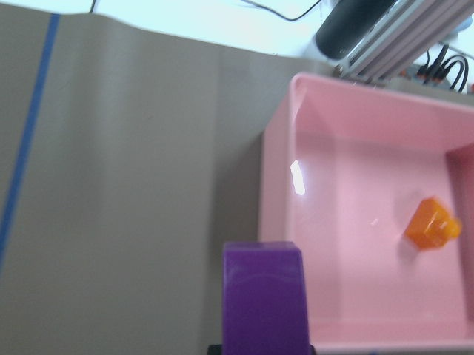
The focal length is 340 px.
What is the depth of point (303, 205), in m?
0.408
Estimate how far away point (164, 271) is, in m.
0.354
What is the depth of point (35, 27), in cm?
39.0
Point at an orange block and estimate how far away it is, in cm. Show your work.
Position in the image: (432, 227)
Opposite edges: (416, 245), (446, 211)
Size in pixels = √((446 - 416)² + (245 - 211)²) = 45 px
True size ≈ 5.7 cm
Distance from the camera = focal length · true size / size in pixels = 340 · 5.7 / 45 = 43.1 cm
